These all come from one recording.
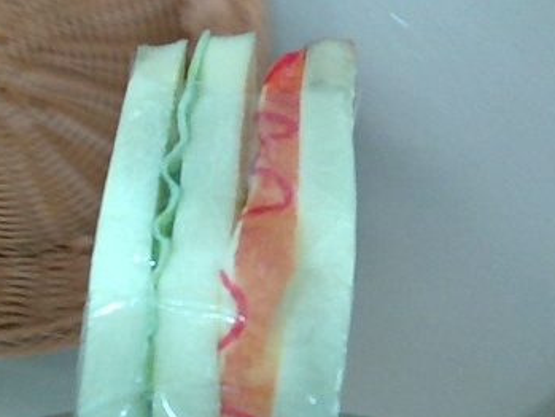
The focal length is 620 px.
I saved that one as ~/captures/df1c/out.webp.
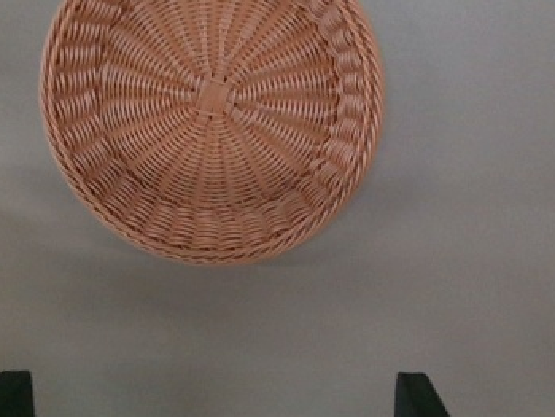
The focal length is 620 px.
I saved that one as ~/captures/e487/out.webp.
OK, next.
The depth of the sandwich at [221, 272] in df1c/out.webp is 10.9 centimetres.
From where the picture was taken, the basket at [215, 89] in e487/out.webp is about 56.1 centimetres away.
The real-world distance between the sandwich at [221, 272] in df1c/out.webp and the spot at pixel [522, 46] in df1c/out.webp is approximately 25.7 centimetres.
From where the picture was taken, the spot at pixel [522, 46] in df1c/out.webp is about 30.8 centimetres away.
